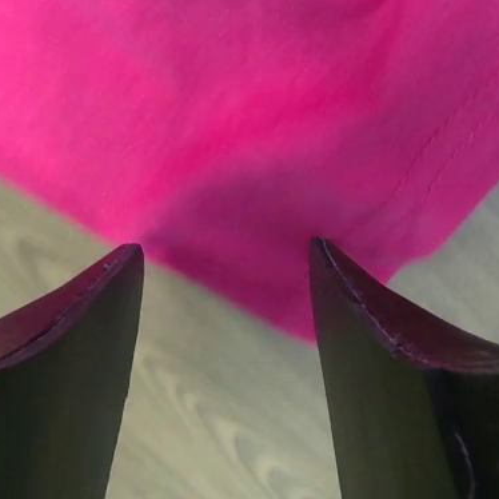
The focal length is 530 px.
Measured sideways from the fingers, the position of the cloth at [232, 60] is 3 millimetres right.
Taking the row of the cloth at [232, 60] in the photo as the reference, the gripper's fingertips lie below it.
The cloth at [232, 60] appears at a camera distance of 134 millimetres.
